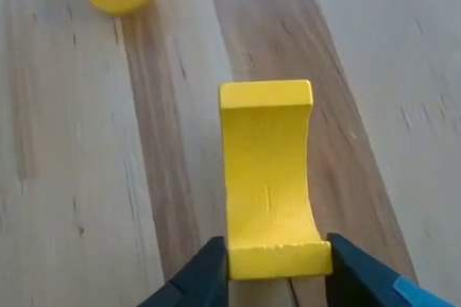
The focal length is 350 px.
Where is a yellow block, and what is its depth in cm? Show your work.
Location: (268, 175)
Opposite edges: (266, 81), (280, 278)
Apparent size = √((280 - 266)² + (278 - 81)²) = 197 px
Real size ≈ 6.1 cm
Depth = focal length × real size / apparent size = 350 × 6.1 / 197 = 10.8 cm
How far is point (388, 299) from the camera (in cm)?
6.6
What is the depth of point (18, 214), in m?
0.146
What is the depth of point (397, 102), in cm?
13.4
